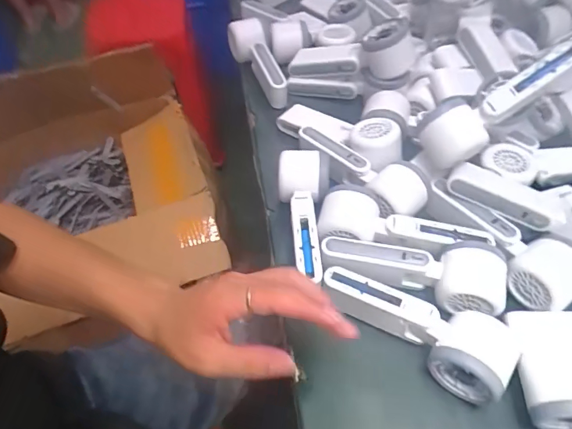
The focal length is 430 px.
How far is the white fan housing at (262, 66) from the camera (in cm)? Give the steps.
Edges: (239, 19), (278, 108)
Physical size ≈ 14.0 cm
Size in pixels = √((278 - 239)² + (108 - 19)²) = 97 px
Distance = focal length × physical size / size in pixels = 430 × 14.0 / 97 = 62.1 cm
